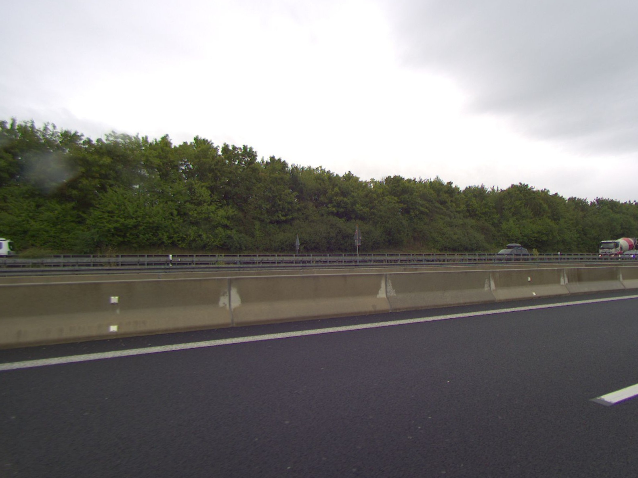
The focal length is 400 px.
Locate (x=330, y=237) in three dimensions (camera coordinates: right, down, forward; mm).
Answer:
(1505, -172, 49685)

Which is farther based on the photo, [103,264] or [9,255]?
[9,255]

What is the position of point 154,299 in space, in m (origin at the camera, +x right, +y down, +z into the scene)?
(-2.66, 0.93, 6.51)

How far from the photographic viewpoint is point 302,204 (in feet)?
173

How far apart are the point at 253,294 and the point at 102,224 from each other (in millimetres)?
37375

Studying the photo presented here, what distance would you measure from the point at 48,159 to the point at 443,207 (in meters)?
53.7

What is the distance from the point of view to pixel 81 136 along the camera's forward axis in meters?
42.8

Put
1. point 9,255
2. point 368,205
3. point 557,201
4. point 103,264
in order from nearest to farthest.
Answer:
point 103,264 → point 9,255 → point 368,205 → point 557,201

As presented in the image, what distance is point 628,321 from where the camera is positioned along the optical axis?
24.2 ft

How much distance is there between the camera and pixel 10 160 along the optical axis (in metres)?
38.5

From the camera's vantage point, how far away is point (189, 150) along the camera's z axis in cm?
4607

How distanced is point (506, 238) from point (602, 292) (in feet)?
201

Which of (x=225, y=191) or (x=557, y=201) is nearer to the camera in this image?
(x=225, y=191)

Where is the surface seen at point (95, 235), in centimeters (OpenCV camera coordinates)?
(-2089, -29, 3786)

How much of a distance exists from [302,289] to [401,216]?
55.3 metres

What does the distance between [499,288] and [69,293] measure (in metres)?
9.75

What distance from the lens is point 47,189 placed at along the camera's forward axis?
38.8m

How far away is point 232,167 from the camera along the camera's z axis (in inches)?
1914

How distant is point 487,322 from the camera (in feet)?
24.0

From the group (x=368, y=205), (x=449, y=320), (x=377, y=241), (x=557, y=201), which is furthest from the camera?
(x=557, y=201)

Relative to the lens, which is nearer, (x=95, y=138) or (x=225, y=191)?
(x=95, y=138)

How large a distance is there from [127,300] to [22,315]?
1.30 metres

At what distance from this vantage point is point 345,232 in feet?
169
